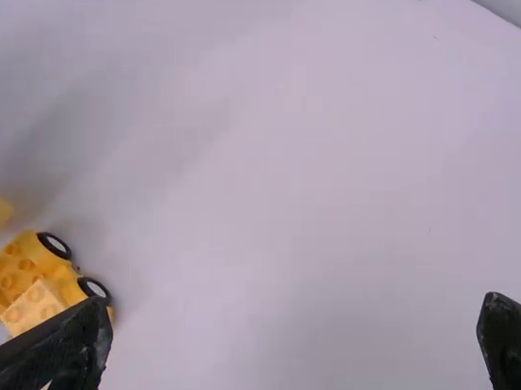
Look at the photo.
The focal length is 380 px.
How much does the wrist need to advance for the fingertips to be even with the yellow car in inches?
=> 5 inches
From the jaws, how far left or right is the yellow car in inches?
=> left: 7 inches
